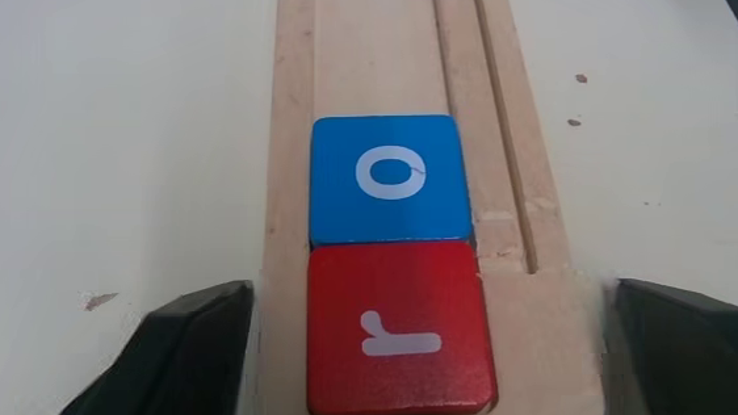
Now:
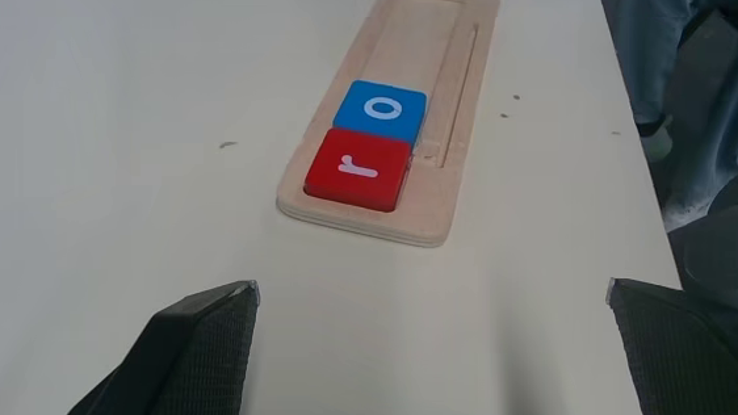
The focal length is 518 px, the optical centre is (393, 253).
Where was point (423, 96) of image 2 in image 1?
[448, 121]
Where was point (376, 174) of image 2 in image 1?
[437, 341]
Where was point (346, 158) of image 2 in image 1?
[368, 319]
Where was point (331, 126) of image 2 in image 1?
[310, 245]
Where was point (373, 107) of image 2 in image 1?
[372, 174]
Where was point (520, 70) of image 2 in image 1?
[564, 12]
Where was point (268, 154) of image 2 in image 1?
hidden
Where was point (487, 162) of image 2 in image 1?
[586, 216]
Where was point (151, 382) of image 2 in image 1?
on the gripper
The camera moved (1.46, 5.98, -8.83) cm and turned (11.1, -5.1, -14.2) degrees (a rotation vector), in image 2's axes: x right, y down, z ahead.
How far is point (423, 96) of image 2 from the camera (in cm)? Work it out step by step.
Match in image 1: (448, 121)
Lens distortion: small
With the camera's turn undone = (448, 121) rotated by (-11.1, 5.1, 14.2) degrees = (511, 245)
Disparity in y = 245 − 96 = 149 px
Pixels from centre = 245 − 253 = -8 px
Depth = (focal length × move down − pixels from centre × move ahead) / disparity = (518 × 5.98 − (-8) × (-8.83)) / 149 = (3097.64 − 70.64) / 149 = 3027 / 149 = 20.3 cm
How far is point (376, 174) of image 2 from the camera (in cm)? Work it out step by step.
Match in image 1: (437, 341)
Lens distortion: small
With the camera's turn undone = (437, 341) rotated by (-11.1, 5.1, 14.2) degrees = (450, 464)
Disparity in y = 464 − 174 = 290 px
Pixels from centre = 464 − 253 = 211 px
Depth = (focal length × move down − pixels from centre × move ahead) / disparity = (518 × 5.98 − 211 × (-8.83)) / 290 = (3097.64 − (-1863.13)) / 290 = 4960.77 / 290 = 17.1 cm
